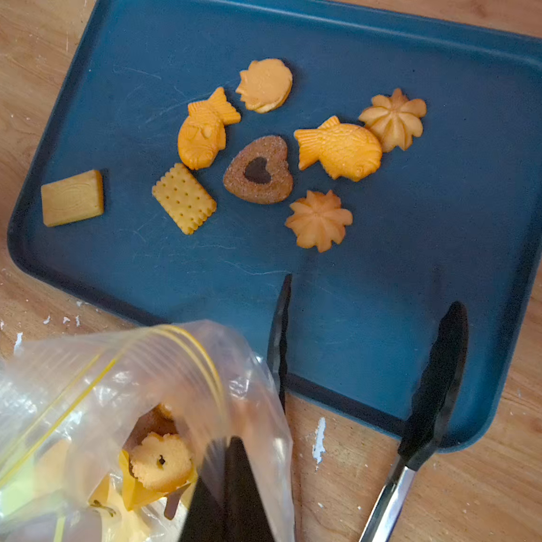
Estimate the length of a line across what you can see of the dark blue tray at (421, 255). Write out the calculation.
True size ≈ 39.0 cm
Edges: (52, 111), (540, 261)
Apparent size = √((540 − 52)² + (261 − 111)²) = 511 px
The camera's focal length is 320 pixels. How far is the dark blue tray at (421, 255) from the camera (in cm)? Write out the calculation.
Depth = focal length × true size ÷ apparent size = 320 × 39.0 ÷ 511 = 24.4 cm
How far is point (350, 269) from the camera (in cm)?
22.9
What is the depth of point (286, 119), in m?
0.251
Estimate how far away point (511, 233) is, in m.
0.213
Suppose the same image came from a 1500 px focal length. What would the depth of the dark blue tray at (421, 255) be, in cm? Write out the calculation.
Depth = focal length × true size ÷ apparent size = 1500 × 39.0 ÷ 511 = 114.5 cm
